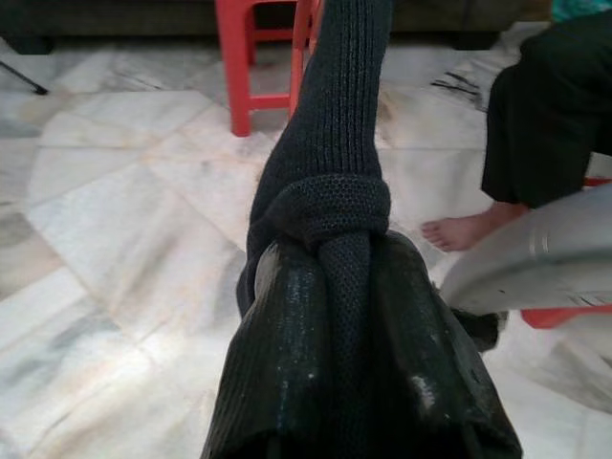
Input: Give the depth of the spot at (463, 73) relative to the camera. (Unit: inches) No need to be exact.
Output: I'd estimate 51in.
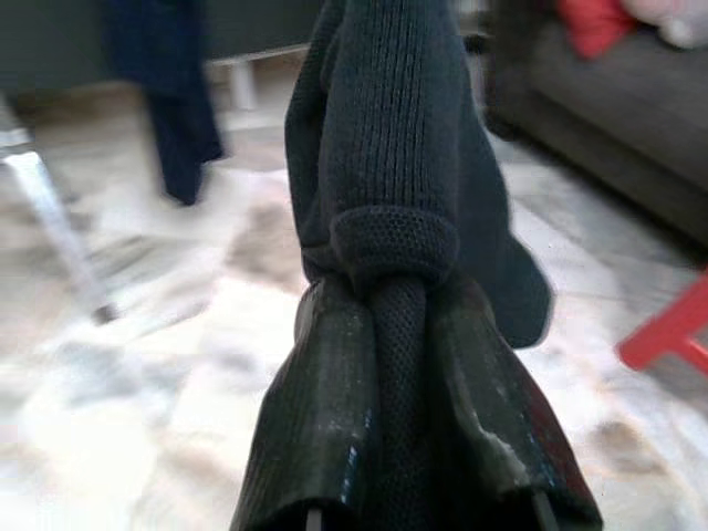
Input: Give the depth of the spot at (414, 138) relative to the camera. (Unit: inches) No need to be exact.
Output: I'd estimate 3in.
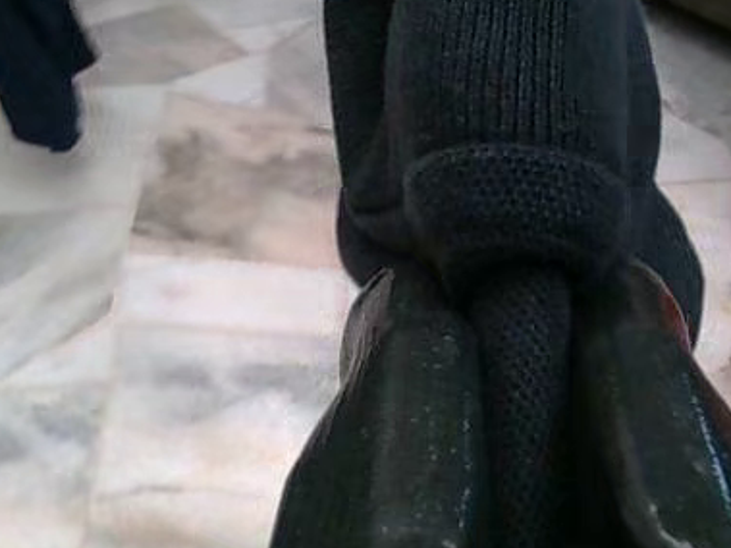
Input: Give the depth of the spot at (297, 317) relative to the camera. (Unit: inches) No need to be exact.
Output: I'd estimate 41in.
